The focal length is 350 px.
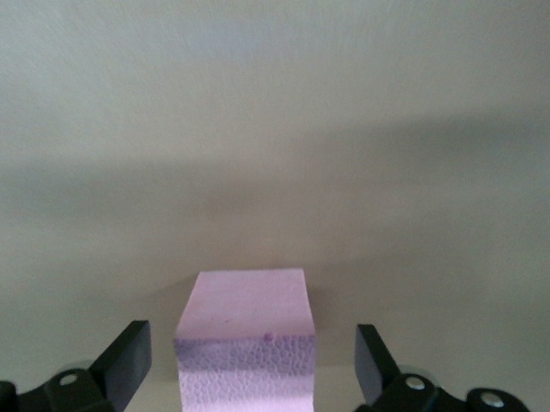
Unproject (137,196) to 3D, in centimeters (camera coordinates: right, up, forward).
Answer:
(-7.3, 0.5, 18.4)

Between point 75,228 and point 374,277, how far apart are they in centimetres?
17.0

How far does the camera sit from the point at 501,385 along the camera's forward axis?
23.4cm

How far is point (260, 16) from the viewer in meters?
0.158

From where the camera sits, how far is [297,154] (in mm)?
179

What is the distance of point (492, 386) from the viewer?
0.234 metres

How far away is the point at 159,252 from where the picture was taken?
7.66 inches

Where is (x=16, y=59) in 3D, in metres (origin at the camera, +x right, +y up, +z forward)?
(-0.119, 0.067, 0.161)

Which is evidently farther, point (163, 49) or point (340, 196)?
point (340, 196)

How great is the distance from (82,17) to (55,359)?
0.647 feet

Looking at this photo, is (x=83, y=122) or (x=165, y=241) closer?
(x=83, y=122)

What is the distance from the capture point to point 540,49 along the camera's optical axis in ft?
0.548

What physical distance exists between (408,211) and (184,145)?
0.124 m

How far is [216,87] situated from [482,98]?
0.432 feet

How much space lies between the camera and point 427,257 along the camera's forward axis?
0.200 meters

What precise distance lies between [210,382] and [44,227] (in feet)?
0.402

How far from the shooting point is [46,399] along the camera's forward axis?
0.096 metres

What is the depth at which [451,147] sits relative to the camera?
0.181 metres

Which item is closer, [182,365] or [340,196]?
[182,365]

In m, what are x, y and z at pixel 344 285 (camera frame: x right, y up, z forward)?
(0.041, -0.047, 0.204)

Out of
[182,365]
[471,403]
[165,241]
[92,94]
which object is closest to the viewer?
[471,403]

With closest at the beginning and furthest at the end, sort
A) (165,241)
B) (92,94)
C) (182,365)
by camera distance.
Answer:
1. (182,365)
2. (92,94)
3. (165,241)

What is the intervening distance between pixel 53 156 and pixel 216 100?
88 mm
